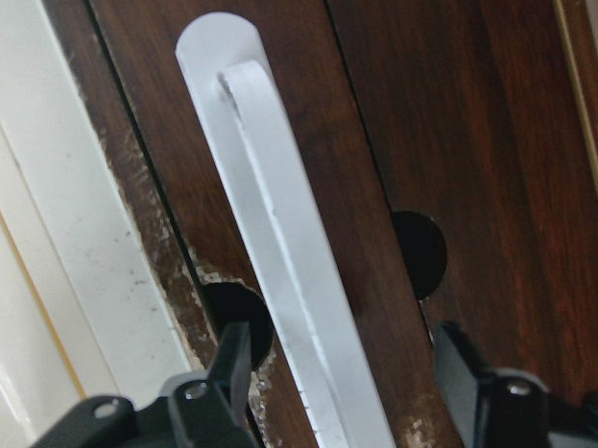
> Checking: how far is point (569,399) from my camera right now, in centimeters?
Around 20.9 cm
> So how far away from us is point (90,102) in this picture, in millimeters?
Around 160 mm
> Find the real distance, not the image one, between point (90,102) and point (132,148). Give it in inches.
Around 0.8 in
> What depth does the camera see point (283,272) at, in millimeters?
Around 164 mm
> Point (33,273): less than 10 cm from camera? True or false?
False
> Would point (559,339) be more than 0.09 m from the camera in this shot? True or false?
True
